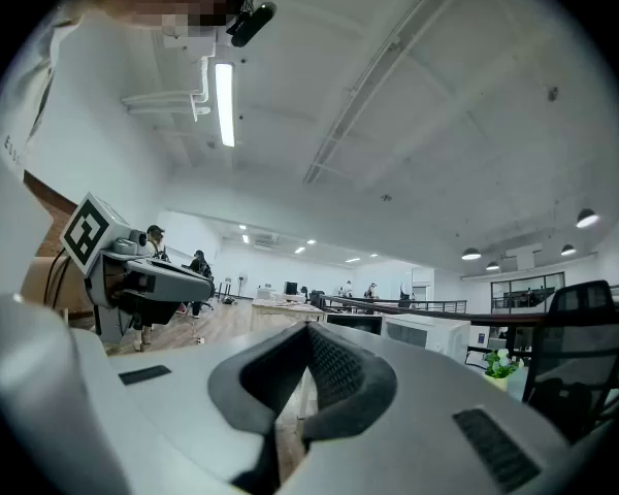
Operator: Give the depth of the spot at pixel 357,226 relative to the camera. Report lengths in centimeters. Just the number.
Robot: 356.6
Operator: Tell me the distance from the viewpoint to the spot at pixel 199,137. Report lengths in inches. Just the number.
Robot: 82.0
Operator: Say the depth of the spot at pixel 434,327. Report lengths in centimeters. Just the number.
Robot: 52.7
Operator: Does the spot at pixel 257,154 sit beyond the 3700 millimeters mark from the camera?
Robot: No.
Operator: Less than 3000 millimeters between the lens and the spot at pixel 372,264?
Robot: No.
